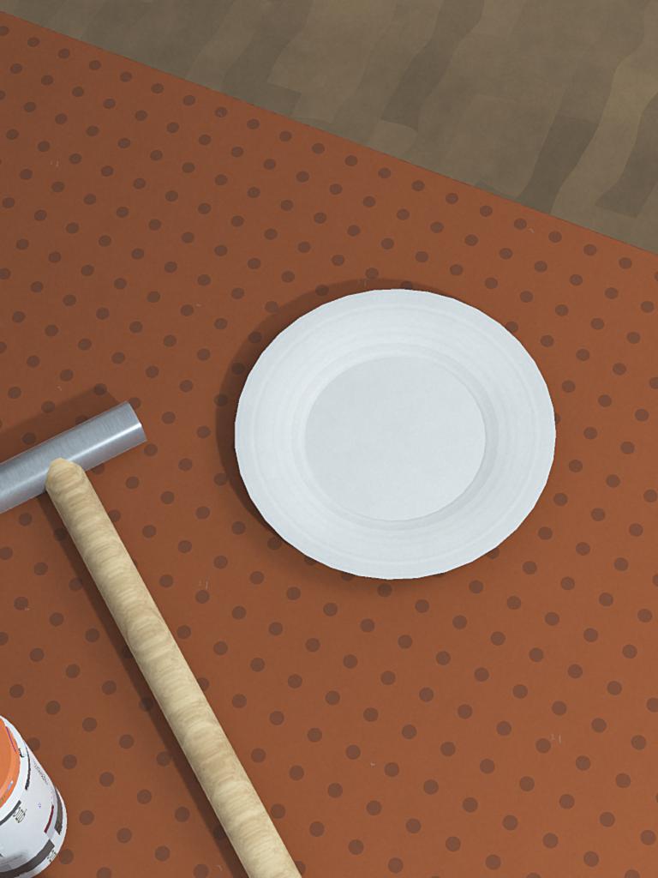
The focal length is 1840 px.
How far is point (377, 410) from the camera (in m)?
1.13
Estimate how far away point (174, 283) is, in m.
1.17
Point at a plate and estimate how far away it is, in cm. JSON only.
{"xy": [395, 434], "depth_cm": 111.9}
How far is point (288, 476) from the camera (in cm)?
110.3
